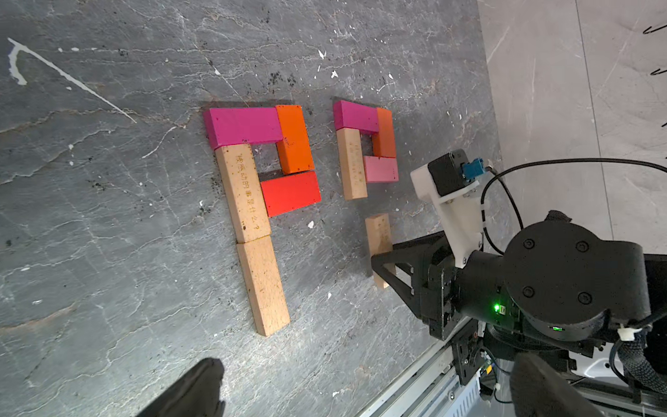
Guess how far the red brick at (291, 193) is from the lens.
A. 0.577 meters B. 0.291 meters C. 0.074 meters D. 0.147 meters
B

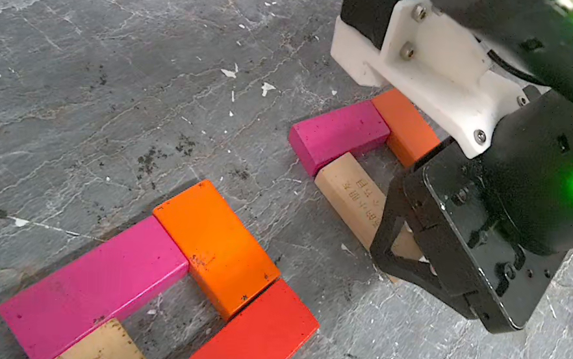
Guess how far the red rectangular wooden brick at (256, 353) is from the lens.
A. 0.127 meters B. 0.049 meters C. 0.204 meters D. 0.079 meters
C

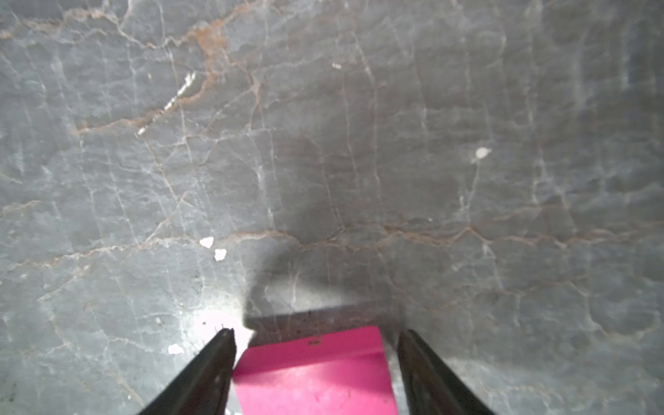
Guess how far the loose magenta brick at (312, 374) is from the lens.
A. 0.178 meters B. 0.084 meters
B

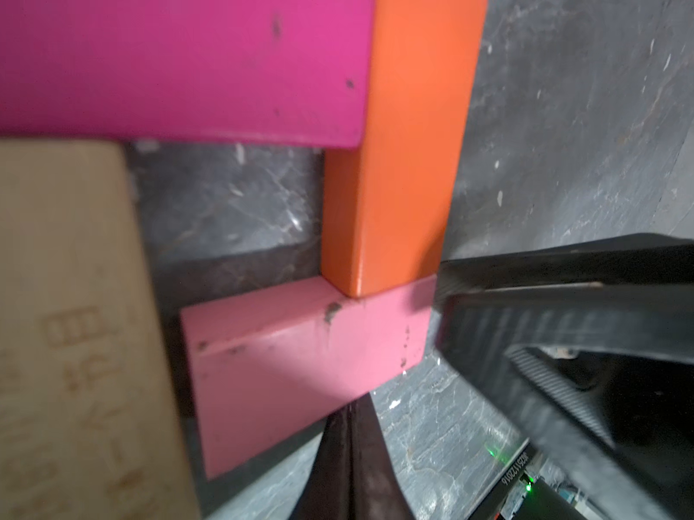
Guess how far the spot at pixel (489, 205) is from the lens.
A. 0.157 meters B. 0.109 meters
B

